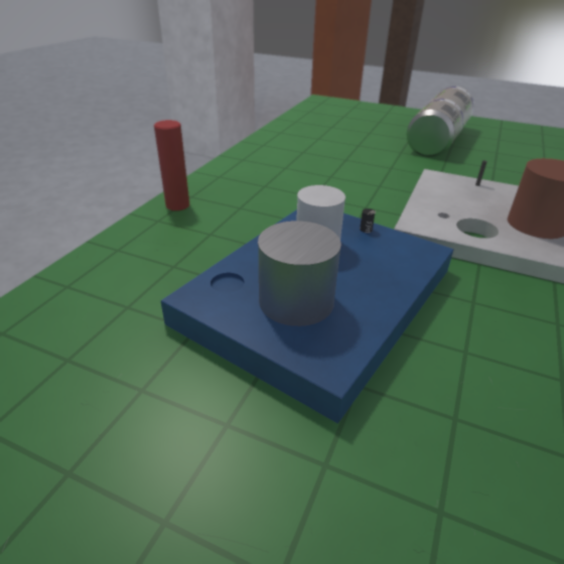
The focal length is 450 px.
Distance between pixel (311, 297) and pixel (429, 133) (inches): 13.7
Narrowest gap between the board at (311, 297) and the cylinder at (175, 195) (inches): 3.9
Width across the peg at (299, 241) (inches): 1.8
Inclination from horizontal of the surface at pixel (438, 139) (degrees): 90
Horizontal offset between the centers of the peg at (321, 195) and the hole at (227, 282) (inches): 3.1
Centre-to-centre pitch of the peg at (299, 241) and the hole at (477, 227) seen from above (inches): 7.2
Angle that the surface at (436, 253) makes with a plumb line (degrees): 90
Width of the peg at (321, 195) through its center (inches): 1.3
